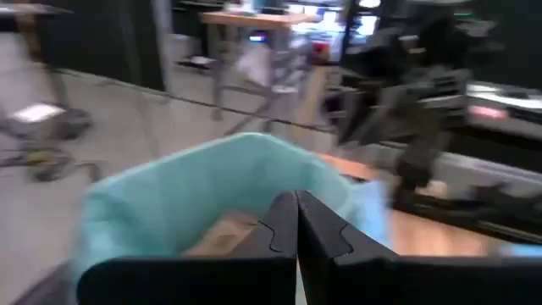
Operator: How far off is the bag at (196, 186) from point (158, 95), in m? Round it. Leave out the unit. Not visible? Then just say "can't see it".
Robot: 3.5
